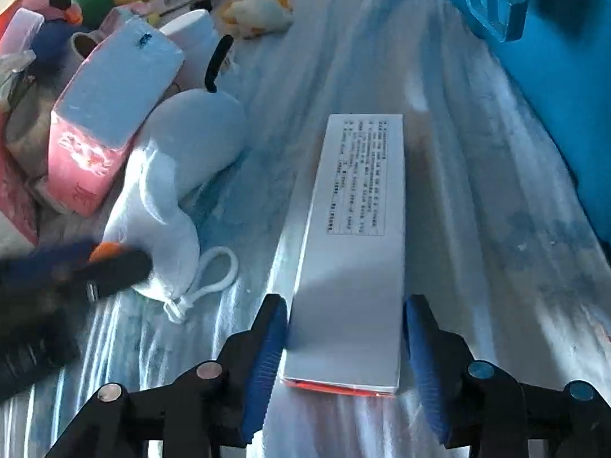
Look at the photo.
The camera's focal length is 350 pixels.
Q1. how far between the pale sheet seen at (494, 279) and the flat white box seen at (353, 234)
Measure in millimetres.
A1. 62 mm

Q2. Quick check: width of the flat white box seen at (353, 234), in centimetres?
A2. 3.8 cm

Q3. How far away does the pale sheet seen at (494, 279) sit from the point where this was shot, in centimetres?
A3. 13.4 cm

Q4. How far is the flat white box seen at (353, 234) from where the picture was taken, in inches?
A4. 5.1 in

